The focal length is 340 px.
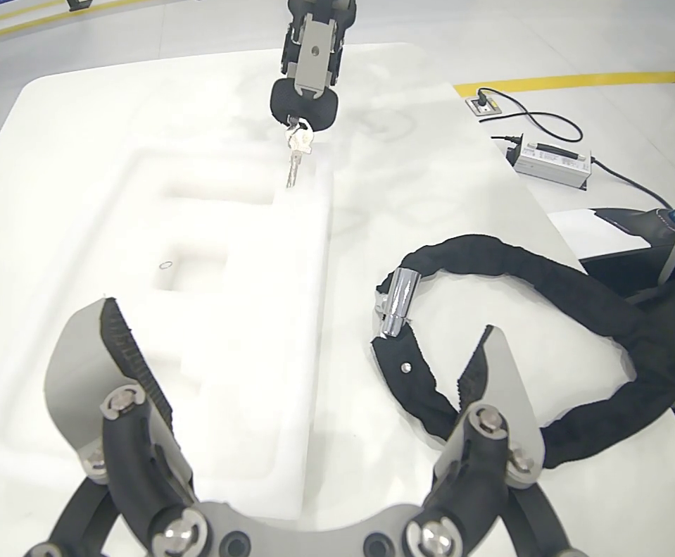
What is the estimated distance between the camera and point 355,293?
0.284m

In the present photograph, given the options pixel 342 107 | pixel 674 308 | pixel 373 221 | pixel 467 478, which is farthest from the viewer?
pixel 674 308

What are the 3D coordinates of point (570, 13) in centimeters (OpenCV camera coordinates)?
(146.6, -166.9, 222.1)

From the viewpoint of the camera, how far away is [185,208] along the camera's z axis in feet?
0.930

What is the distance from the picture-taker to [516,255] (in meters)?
0.298

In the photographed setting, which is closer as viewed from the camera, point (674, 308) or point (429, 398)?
point (429, 398)

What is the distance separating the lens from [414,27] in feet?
6.633

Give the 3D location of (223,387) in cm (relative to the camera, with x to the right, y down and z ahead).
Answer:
(-6.9, 6.6, 19.4)

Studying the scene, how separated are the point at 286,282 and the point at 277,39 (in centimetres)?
211.5

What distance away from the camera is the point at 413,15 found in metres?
2.106

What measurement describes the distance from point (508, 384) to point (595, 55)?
258.0 centimetres

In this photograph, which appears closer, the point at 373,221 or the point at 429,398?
the point at 429,398

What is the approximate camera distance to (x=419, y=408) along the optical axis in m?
0.218

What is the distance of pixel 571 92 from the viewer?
1688 millimetres

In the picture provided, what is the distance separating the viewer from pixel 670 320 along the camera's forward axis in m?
0.568

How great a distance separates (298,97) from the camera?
0.271 metres

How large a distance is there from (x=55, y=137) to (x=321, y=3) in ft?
1.167

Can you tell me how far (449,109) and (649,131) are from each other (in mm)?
1694

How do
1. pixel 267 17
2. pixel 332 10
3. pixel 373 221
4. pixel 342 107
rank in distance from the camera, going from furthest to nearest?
pixel 267 17
pixel 342 107
pixel 373 221
pixel 332 10

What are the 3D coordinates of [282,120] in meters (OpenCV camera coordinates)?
(-0.045, -0.128, 0.280)

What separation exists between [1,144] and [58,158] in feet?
0.330

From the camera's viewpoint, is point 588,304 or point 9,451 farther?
point 588,304

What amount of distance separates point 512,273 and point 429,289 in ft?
0.241
